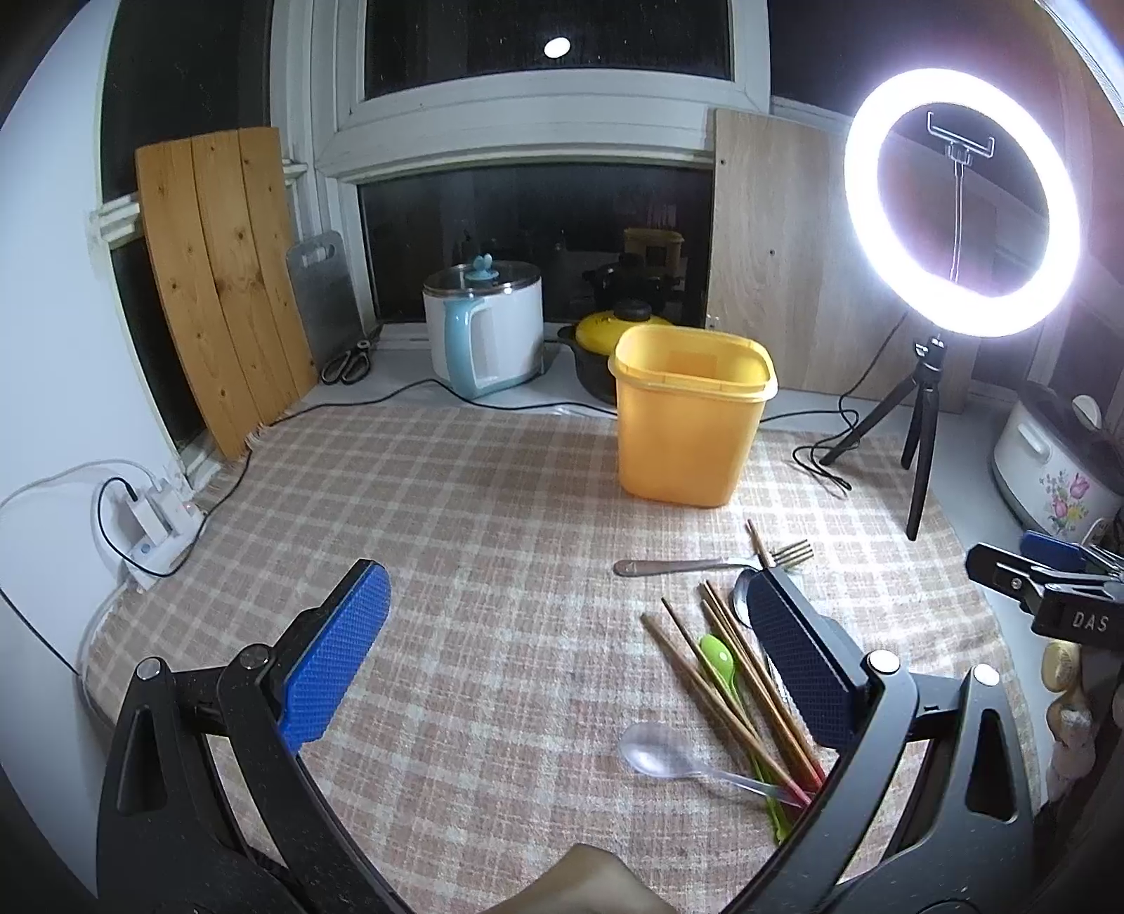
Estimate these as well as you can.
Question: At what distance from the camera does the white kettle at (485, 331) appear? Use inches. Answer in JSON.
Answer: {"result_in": 20.9}

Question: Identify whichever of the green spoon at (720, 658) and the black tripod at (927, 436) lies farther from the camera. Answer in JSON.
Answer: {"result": "black tripod"}

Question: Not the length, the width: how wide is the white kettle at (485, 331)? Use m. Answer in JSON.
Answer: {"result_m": 0.161}

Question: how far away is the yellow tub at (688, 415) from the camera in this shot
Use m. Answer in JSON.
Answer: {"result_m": 0.341}

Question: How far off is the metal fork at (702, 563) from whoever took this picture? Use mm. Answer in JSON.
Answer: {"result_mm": 346}

